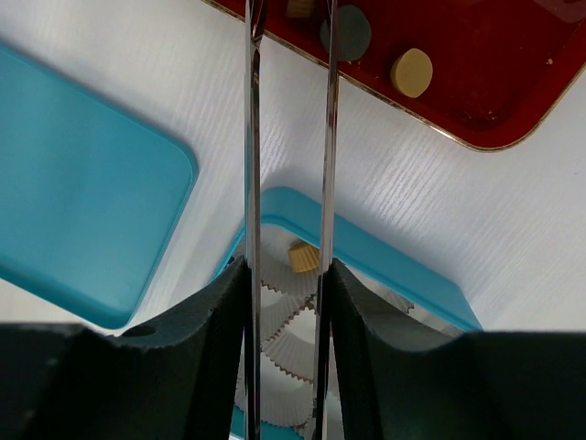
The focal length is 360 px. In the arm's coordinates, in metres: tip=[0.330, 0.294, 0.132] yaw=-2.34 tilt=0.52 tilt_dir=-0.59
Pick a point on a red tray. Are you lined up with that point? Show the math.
Red tray: pixel (507, 57)
Where the gripper would land: (307, 187)
Gap right in the image ~ 0.117 m
Gap up in the image ~ 0.086 m
Image right, in the arm's axes = (cos(yaw), sin(yaw)) = (cos(-2.34), sin(-2.34)) = (-0.696, -0.718)
Image up, in the arm's axes = (-sin(yaw), cos(yaw)) = (0.718, -0.696)
Move = gap right * image right + gap up * image up = 0.117 * (-0.696, -0.718) + 0.086 * (0.718, -0.696) = (-0.020, -0.144) m
New position = tip + move = (0.330, 0.294) + (-0.020, -0.144) = (0.310, 0.150) m
Distance to move = sqrt((-0.020)**2 + (-0.144)**2) = 0.145 m
Lined up (within 0.02 m)? 0.145 >= 0.02, so no
